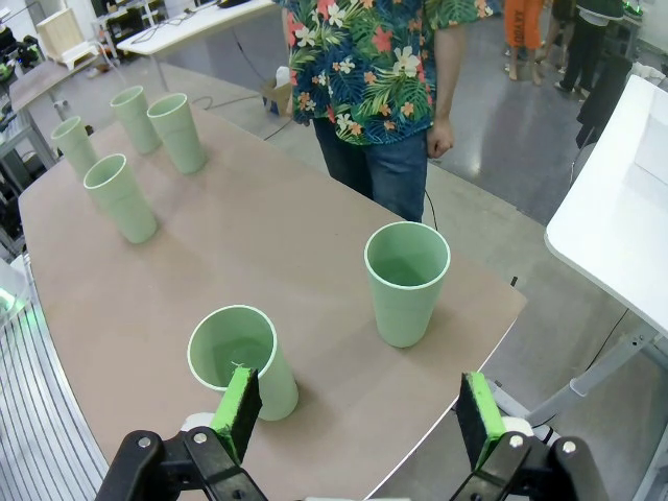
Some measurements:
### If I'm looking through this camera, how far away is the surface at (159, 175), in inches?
30.8 in

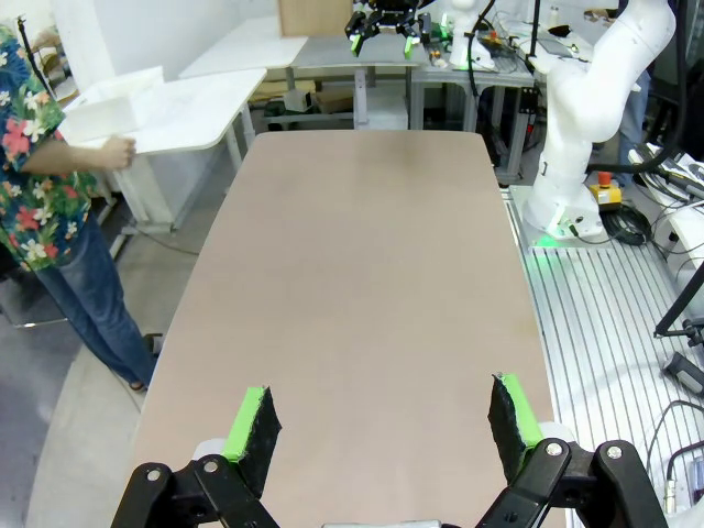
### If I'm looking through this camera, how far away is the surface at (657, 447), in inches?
21.0 in

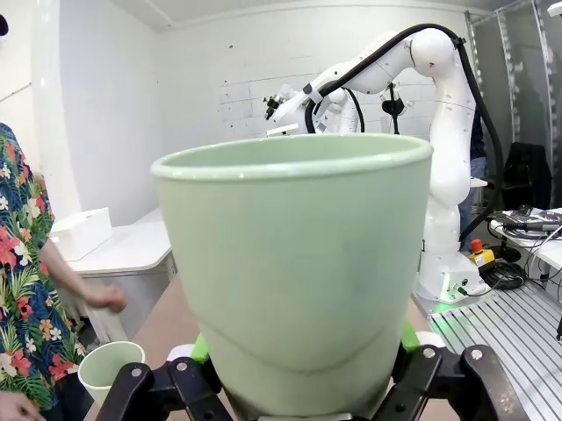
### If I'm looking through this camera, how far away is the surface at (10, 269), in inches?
18.3 in

